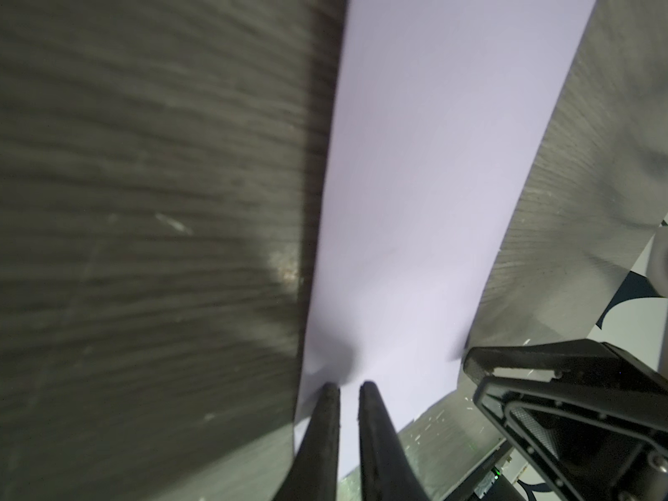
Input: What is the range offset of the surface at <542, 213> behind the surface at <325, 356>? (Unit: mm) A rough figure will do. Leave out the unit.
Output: 46
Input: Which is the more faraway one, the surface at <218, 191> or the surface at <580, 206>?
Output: surface at <580, 206>
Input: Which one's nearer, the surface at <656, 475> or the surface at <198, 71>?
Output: surface at <198, 71>
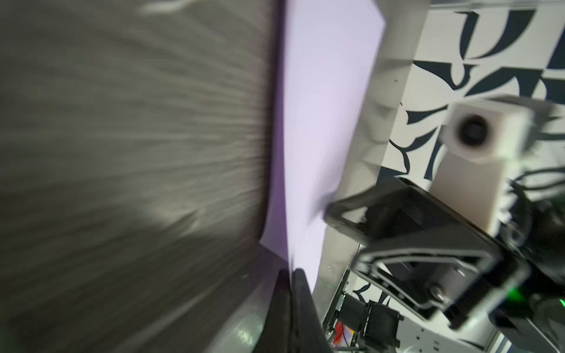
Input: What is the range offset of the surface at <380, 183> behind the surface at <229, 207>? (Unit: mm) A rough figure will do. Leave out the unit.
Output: 107
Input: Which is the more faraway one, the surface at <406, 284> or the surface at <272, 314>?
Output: surface at <406, 284>
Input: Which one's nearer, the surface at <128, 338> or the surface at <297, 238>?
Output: surface at <128, 338>
